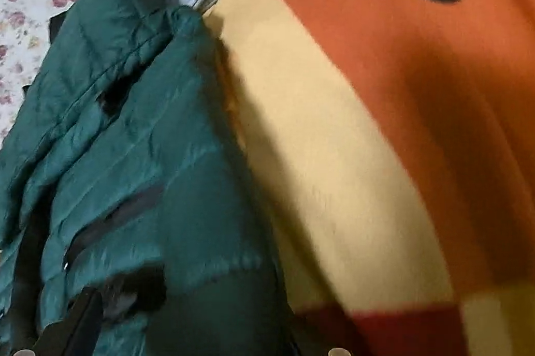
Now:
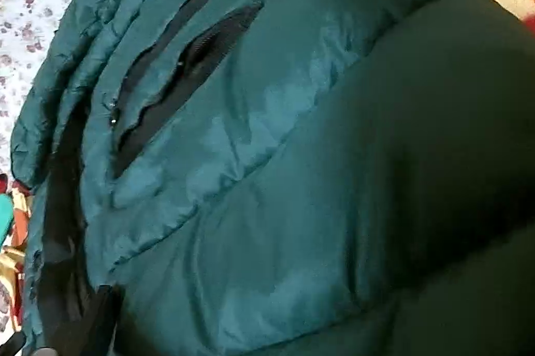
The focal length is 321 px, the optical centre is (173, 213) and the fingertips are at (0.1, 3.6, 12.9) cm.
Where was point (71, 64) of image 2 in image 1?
[33, 160]
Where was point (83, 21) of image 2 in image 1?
[44, 123]
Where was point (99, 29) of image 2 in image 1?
[59, 135]
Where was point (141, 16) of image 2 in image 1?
[97, 147]
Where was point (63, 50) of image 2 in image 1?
[26, 147]
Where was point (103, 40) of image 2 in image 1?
[62, 151]
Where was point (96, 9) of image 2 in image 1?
[57, 111]
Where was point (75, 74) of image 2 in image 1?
[38, 168]
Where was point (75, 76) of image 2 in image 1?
[38, 171]
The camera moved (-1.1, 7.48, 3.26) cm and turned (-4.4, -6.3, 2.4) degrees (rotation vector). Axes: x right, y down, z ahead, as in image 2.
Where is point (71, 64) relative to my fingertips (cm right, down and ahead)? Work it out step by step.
Same point in image 1: (33, 160)
Lens distortion: too large to triangulate
Estimated depth: about 27.7 cm
Right of the camera: about -9.9 cm
Down from the camera: about -14.5 cm
Offset = (right, down, depth) - fingertips = (-9.9, -14.5, 27.7) - (0.1, 3.6, 12.9) = (-10.0, -18.1, 14.8) cm
If I closed now, would that point be between the fingertips? no
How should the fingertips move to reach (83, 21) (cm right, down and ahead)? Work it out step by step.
Same point in image 1: (44, 123)
Lens distortion: too large to triangulate
Estimated depth: about 25.0 cm
Right of the camera: about -8.3 cm
Down from the camera: about -17.8 cm
Offset = (right, down, depth) - fingertips = (-8.3, -17.8, 25.0) - (0.1, 3.6, 12.9) = (-8.4, -21.4, 12.1) cm
If I closed now, would that point be between the fingertips? no
